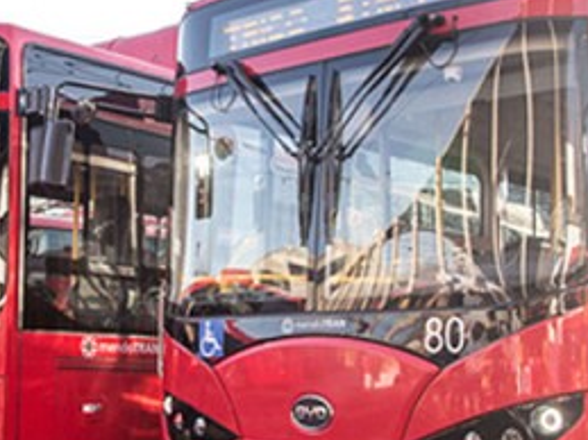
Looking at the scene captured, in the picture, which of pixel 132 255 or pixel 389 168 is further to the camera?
pixel 132 255

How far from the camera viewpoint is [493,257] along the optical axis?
584cm

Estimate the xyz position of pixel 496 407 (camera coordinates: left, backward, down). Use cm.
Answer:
(-95, -577, 88)

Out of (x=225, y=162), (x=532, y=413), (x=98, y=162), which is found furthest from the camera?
(x=98, y=162)

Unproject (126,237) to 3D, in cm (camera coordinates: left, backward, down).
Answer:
(123, -887, 12)

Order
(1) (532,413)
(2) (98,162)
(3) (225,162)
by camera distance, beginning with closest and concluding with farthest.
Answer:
(1) (532,413) < (3) (225,162) < (2) (98,162)

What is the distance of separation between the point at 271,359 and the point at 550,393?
1607 mm

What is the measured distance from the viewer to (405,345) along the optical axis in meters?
6.07

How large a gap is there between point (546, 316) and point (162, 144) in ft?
14.3

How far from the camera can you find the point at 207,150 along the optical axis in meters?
7.14

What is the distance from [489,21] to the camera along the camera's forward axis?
6.04 metres

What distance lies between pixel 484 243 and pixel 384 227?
0.57 metres

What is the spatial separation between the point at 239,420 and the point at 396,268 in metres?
1.32

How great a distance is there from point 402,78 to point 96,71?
11.0ft

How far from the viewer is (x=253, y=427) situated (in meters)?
6.65

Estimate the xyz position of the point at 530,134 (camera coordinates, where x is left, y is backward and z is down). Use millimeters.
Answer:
(-1107, -5802, -398)

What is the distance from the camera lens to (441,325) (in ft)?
19.5

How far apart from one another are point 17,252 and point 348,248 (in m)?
2.66

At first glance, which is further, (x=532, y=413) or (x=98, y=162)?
(x=98, y=162)

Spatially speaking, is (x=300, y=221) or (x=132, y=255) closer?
(x=300, y=221)

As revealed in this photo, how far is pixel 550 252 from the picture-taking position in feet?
18.7

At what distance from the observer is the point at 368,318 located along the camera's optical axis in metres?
6.21

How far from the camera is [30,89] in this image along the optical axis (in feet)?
26.2
